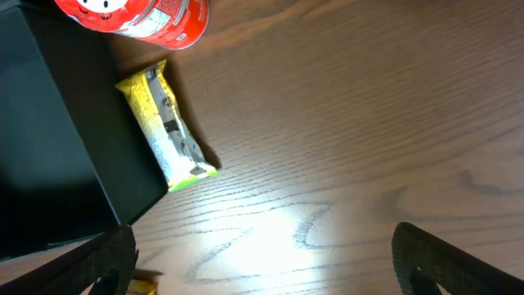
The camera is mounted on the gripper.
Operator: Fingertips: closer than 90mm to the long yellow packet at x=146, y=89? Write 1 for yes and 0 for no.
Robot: 0
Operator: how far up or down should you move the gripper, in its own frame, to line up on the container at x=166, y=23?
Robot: up 73mm
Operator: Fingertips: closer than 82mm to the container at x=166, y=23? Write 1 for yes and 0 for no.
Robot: 0
